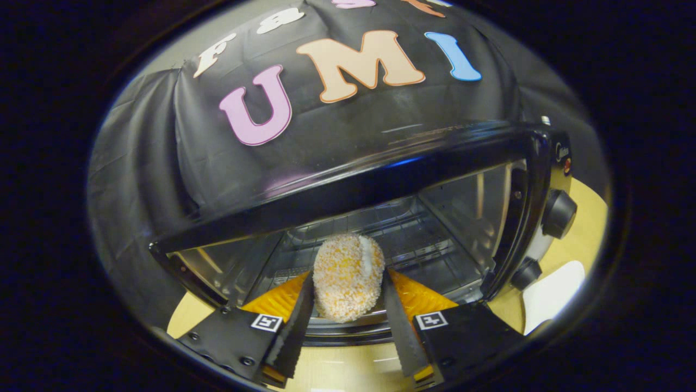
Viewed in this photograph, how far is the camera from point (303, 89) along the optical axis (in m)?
0.419

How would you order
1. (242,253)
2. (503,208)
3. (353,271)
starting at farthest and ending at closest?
(242,253) → (353,271) → (503,208)

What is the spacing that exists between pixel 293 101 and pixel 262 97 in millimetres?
123

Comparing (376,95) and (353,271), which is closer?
(353,271)

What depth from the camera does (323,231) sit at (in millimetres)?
306

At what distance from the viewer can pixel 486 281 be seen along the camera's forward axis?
0.360ft

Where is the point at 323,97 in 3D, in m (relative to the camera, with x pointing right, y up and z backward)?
(-0.086, 0.358, -0.432)

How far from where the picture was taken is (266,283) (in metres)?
0.184

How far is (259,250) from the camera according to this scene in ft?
0.659

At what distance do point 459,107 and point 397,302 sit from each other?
2.084 ft

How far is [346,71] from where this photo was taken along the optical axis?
38.6 cm

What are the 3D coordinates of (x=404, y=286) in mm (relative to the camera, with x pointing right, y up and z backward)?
(36, -65, -106)

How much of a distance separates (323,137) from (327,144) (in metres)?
0.027

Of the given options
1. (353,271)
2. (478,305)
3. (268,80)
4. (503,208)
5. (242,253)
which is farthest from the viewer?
(268,80)

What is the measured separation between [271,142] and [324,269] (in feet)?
1.749

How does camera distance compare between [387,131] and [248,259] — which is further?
[387,131]

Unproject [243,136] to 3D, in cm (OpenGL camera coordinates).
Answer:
(-37.8, 26.5, -49.3)

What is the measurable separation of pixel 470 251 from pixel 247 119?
2.253ft

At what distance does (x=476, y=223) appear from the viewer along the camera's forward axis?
120mm

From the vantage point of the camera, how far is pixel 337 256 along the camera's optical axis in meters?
0.127

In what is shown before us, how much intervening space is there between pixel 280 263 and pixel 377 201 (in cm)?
23.0

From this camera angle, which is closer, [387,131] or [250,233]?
[250,233]

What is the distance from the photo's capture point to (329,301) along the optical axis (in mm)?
107
